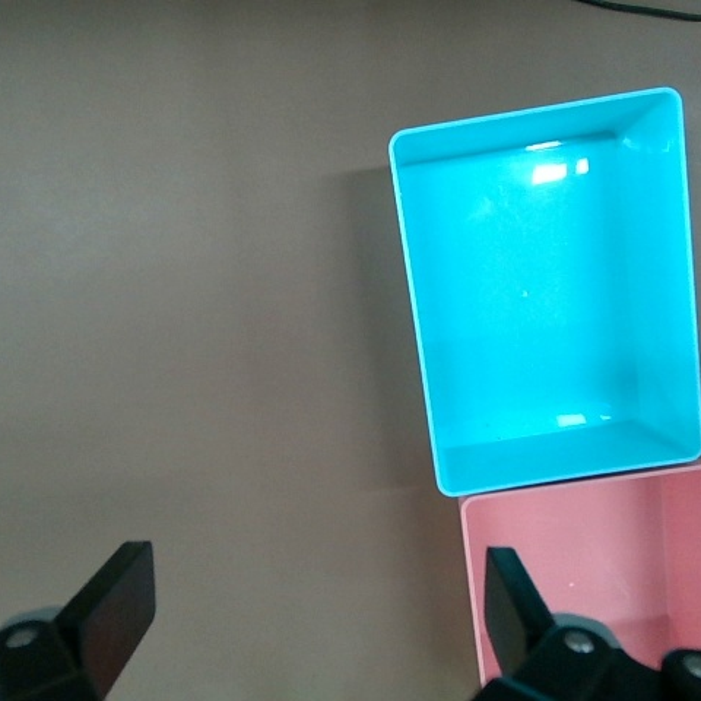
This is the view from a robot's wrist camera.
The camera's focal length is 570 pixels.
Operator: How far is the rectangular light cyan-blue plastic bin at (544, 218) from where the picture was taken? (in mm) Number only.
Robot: 565
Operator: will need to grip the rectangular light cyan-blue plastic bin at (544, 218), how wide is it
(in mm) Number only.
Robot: 252
